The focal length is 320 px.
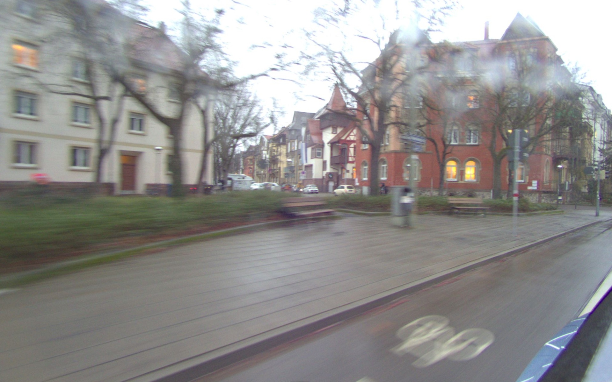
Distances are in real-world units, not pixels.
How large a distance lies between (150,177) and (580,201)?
41.0 meters

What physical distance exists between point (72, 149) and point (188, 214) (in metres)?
25.4

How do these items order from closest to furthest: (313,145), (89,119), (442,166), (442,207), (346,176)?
(442,207) → (89,119) → (442,166) → (346,176) → (313,145)

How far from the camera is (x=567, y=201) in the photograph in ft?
105

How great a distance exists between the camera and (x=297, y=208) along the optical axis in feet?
33.2

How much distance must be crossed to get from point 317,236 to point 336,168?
50.8 meters

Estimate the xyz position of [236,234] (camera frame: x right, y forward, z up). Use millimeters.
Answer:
(-1552, 7478, -1073)

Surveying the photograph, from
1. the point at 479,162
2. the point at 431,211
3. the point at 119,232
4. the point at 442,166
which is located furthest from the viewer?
the point at 479,162

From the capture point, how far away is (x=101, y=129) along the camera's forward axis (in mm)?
23272

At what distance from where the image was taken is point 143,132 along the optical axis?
25.7 m

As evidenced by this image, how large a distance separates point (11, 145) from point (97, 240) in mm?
20773

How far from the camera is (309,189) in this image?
52098mm

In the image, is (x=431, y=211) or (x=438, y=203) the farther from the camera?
(x=438, y=203)

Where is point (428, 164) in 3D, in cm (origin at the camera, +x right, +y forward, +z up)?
(1420, 3552, 248)

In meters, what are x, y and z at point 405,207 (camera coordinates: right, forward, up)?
(3.35, 10.22, -0.63)

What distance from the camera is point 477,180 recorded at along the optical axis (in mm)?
35167

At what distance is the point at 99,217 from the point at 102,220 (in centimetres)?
6

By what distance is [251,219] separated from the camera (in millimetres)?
8679

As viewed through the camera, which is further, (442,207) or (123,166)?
(123,166)

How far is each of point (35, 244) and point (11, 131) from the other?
69.5ft

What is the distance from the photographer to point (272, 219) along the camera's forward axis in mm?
9321

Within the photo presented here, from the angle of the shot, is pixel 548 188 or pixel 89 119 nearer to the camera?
pixel 89 119

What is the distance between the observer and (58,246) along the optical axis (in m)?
4.65
